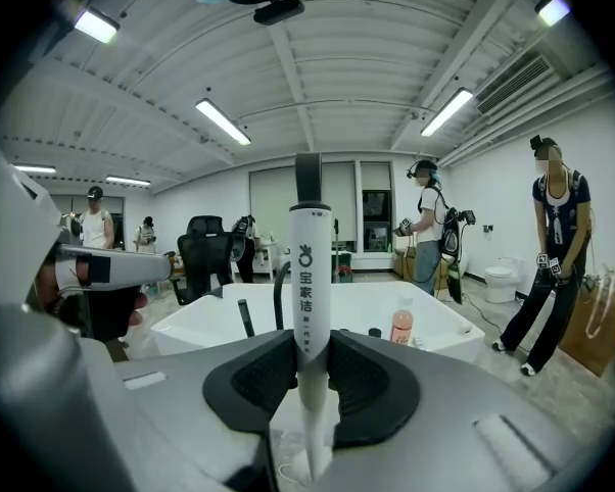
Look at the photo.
> Where along the depth axis is pixel column 268, row 205, counting from the camera? I need it in metres. Just the number.
3.55
> How far back from the lens is pixel column 400, row 157? I need it in metres. Just the number.
2.84
> Taking depth into account, what's the distance between pixel column 268, row 205 and pixel column 400, row 157? I need it in metres. Just the number.
3.24
> Distance of the small pinkish bottle at pixel column 400, row 326 from the lens? I need it in metres. Just the number.
0.37
> Along the viewing direction, how far away is pixel column 394, row 308? I need it in metres. Just the number.
0.70
> Find the distance between pixel column 315, row 136 and the camera. I need it in metres. Just the number.
2.65
> please estimate depth for pixel column 387, row 277
I need it in metres. Just the number.
2.75
> Ranking pixel column 433, row 231 and pixel column 373, row 118 by distance from the camera, which comes out farther?
pixel column 373, row 118
